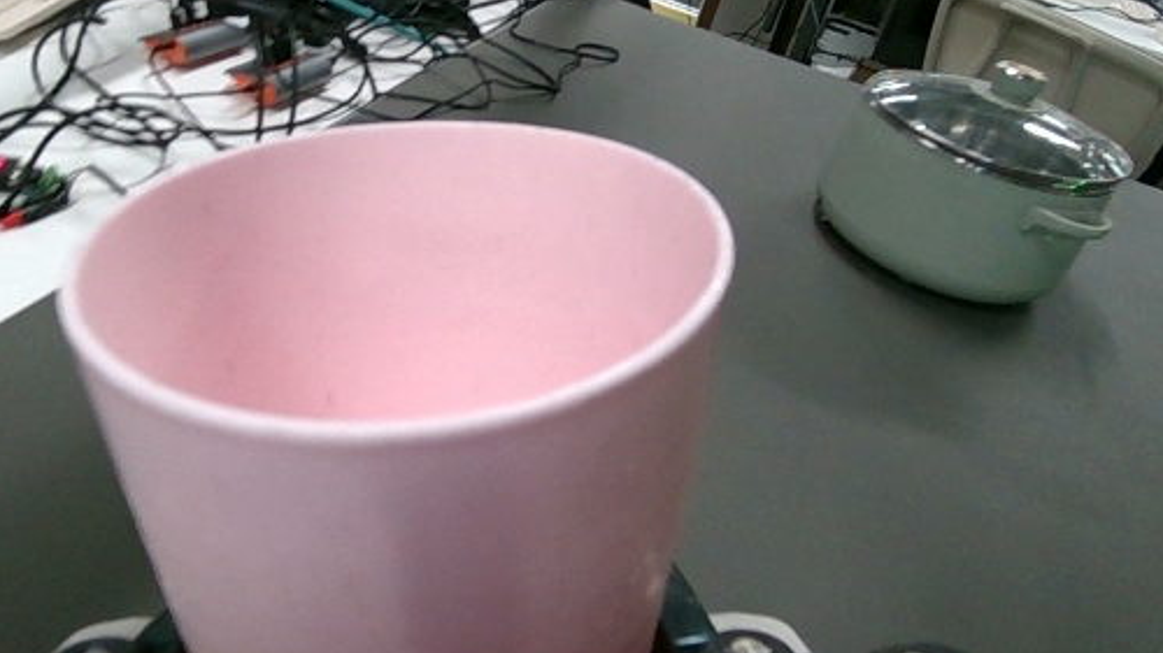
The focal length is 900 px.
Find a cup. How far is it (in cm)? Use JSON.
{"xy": [405, 389], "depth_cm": 14.6}
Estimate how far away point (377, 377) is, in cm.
14.5
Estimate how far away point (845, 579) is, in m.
0.529
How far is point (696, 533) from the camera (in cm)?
53.4
